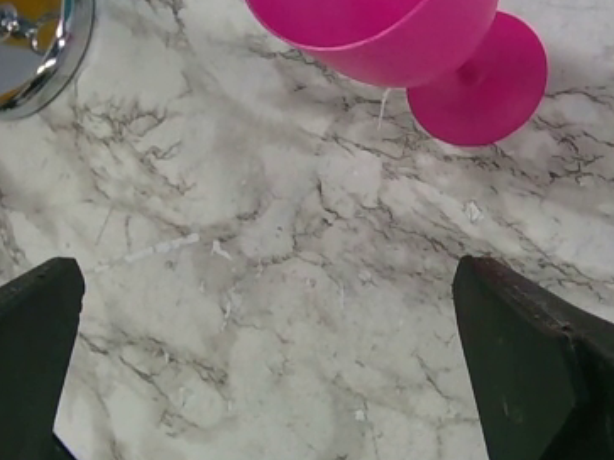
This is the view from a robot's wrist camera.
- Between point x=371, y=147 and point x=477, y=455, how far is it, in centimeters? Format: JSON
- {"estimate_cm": 16.9}
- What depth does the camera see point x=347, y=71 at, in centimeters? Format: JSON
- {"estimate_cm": 23.2}
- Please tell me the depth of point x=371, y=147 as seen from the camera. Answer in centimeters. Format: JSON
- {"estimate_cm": 37.5}
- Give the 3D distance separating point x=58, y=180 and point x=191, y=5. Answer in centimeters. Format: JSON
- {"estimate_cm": 16.2}
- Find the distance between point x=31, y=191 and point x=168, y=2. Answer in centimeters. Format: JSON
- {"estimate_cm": 17.7}
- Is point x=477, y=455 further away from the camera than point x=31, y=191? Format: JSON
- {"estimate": false}
